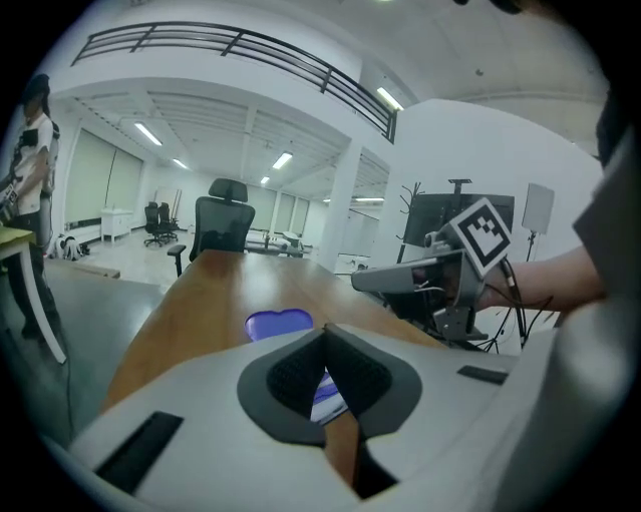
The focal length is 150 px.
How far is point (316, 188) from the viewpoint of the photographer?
4.838 meters

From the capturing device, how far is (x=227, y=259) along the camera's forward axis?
23.34 inches

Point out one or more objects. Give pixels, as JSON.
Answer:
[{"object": "lid", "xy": [279, 323]}]

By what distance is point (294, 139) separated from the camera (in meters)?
2.490

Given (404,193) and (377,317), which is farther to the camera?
(404,193)

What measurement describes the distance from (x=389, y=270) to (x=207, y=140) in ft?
14.732

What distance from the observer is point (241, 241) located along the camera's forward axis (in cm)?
125.4

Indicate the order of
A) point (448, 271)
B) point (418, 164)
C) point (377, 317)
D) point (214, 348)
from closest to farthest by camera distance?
point (448, 271), point (214, 348), point (377, 317), point (418, 164)

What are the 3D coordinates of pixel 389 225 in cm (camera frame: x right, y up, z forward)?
(115.8, 50.4, 237.5)

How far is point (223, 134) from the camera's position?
232.2cm

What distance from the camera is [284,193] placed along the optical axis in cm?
518.2

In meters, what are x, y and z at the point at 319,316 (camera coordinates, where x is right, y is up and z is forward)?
(-0.003, -0.145, 0.350)

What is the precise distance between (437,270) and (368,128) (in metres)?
2.778

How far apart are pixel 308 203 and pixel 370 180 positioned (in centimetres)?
244.4

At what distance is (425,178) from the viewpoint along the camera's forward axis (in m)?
1.825

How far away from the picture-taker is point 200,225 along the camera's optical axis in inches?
41.91

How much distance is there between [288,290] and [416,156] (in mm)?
2799

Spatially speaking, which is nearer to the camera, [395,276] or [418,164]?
[395,276]
